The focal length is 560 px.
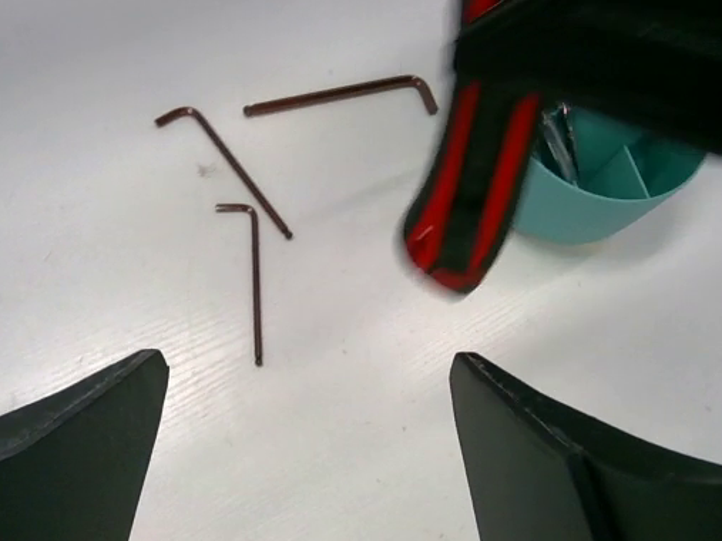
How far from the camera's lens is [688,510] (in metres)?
0.054

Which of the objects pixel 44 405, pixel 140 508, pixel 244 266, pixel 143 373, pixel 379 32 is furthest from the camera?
pixel 379 32

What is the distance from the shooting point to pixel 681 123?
14.0 cm

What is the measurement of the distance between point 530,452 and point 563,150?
1.085 ft

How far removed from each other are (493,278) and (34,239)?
1.129 feet

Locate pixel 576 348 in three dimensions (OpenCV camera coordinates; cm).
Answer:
(16.1, 5.9, 42.5)

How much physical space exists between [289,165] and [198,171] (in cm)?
7.2

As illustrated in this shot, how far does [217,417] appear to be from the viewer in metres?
0.368

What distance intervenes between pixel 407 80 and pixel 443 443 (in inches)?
11.87

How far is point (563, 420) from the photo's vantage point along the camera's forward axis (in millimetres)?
95

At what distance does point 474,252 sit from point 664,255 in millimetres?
351

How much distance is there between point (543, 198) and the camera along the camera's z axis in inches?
15.22

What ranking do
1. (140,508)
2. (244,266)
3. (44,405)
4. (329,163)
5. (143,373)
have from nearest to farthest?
(44,405) < (143,373) < (140,508) < (244,266) < (329,163)

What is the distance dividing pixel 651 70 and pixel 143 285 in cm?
34.7

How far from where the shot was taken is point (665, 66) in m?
0.135

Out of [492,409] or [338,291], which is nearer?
[492,409]

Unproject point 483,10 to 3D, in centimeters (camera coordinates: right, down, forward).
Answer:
(3.2, -6.8, 15.0)

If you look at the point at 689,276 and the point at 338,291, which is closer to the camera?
the point at 338,291

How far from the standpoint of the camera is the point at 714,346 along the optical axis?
44.2 cm

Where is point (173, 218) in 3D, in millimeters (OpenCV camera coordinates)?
(-142, -39, 416)

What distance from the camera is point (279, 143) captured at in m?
0.452

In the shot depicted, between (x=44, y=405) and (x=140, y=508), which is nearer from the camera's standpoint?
(x=44, y=405)

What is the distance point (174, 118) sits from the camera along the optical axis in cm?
44.5
